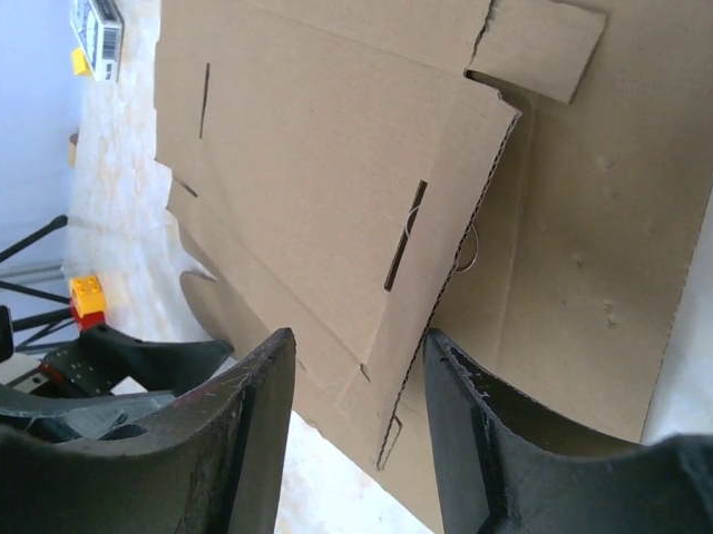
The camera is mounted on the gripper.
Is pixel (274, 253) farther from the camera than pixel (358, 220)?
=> yes
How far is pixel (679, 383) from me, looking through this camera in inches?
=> 5.6 inches
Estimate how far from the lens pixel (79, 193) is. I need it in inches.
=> 27.8 inches
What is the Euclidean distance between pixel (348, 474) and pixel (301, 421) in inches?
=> 2.0 inches
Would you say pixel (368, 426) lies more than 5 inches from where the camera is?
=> yes
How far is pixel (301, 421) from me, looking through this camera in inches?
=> 12.8 inches
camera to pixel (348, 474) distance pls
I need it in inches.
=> 11.6 inches
